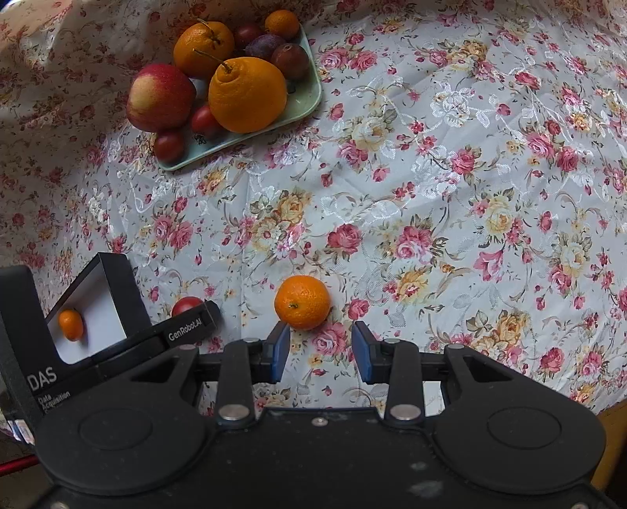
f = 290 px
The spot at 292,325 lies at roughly 202 millimetres from the camera.
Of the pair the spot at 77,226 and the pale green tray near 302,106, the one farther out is the spot at 77,226.
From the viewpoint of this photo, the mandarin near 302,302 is 197 millimetres away.
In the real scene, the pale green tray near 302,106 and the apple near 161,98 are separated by 133 millimetres, point to point.
